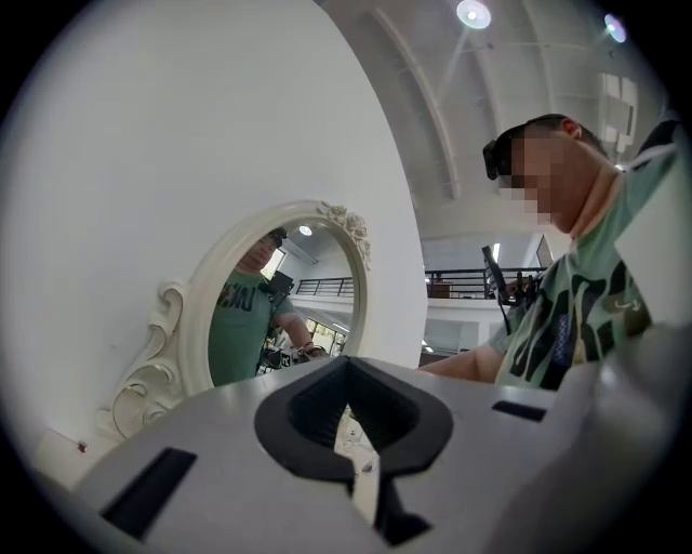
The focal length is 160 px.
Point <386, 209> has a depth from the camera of 905 mm.
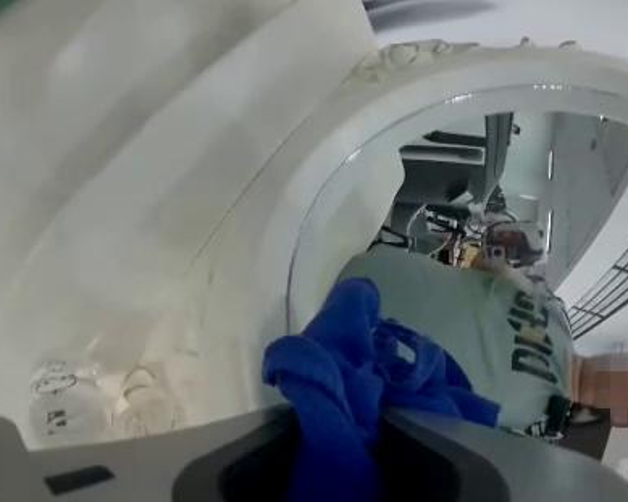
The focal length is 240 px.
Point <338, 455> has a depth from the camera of 68 mm.
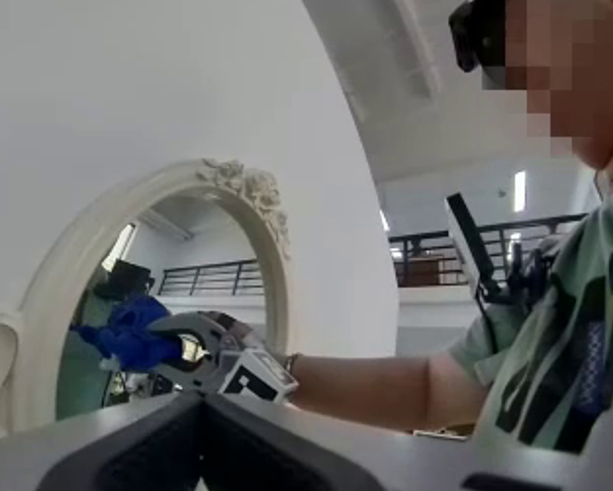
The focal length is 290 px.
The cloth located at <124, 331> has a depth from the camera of 322 mm.
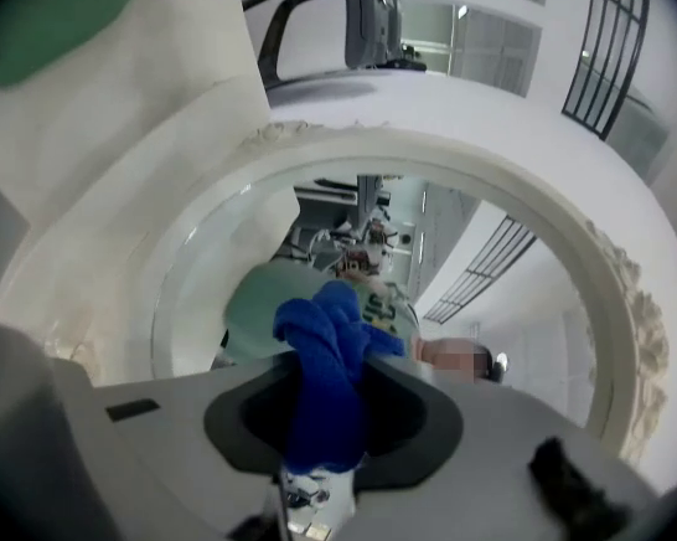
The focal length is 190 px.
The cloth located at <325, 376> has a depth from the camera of 84 mm.
